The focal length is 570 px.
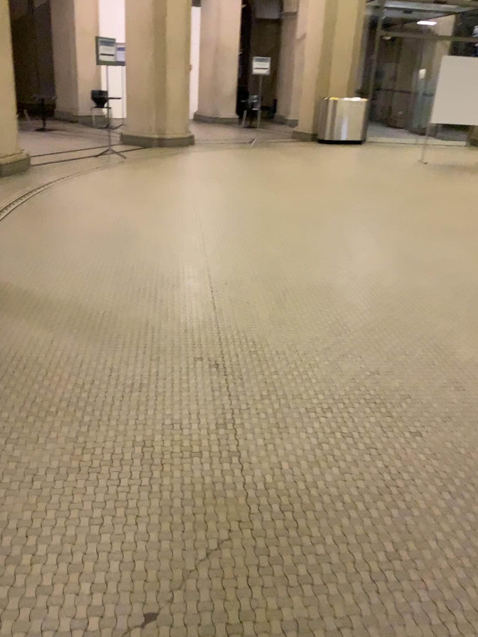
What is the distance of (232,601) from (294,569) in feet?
0.77

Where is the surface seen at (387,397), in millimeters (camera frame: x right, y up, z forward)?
(733, -390, 2810)

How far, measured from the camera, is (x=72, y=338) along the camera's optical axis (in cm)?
318

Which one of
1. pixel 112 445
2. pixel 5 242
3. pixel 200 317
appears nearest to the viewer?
pixel 112 445

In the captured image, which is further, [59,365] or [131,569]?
[59,365]

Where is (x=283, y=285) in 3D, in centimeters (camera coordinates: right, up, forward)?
(33, 24, 417)

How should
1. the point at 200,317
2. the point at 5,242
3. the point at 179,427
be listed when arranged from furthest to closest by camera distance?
the point at 5,242
the point at 200,317
the point at 179,427

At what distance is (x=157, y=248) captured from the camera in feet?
15.6

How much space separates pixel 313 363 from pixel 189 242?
221 cm

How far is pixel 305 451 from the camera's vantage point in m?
2.38

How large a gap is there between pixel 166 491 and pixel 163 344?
119 cm

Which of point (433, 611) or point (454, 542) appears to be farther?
point (454, 542)

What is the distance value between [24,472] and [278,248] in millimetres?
3269

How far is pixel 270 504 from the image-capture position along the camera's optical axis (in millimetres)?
2080

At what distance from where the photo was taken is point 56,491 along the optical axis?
6.78ft

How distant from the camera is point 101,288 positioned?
12.8 ft

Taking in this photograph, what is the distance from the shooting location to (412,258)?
4906 mm

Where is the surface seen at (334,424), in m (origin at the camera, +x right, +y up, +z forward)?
(0.43, -0.48, 2.58)

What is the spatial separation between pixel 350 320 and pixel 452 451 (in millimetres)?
1371

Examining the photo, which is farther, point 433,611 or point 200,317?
point 200,317

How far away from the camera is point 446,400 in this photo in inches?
110

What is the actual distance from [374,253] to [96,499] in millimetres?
3605

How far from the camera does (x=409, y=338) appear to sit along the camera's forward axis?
136 inches
